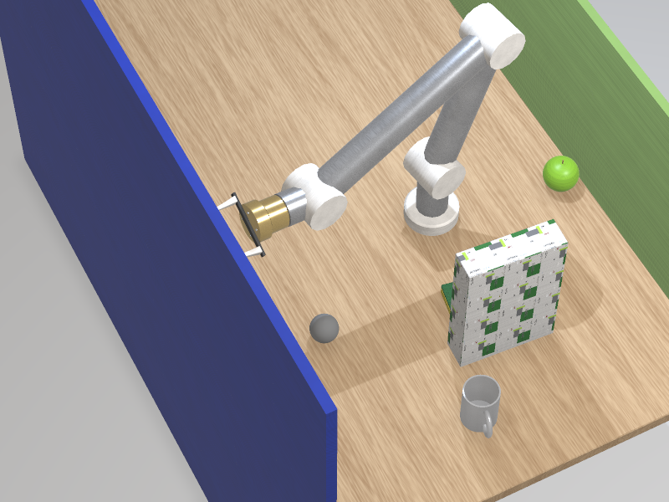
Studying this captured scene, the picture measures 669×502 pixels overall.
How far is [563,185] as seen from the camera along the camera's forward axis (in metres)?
3.981

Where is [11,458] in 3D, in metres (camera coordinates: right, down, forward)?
(-0.716, 0.460, 4.408)

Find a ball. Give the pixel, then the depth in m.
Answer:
(324, 328), 3.770 m

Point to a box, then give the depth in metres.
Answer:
[506,292], 3.631 metres

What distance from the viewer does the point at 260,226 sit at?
11.612 ft

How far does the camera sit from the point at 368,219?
13.066 ft

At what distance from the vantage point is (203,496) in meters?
4.355

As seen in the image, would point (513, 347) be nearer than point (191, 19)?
Yes

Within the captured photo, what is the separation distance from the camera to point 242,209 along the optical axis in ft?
11.708

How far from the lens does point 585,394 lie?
3.749 meters

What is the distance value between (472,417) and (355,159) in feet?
1.717

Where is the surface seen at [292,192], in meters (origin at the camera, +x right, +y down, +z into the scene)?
(-0.076, -0.106, 3.586)

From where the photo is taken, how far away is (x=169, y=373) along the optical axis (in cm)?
418.3

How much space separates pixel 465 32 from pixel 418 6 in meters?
0.681

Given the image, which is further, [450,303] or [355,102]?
[355,102]

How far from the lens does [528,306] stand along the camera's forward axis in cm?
370.7

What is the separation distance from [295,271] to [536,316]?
49.1 cm

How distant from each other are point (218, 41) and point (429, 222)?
26.20 inches

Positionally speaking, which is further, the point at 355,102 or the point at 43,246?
the point at 43,246
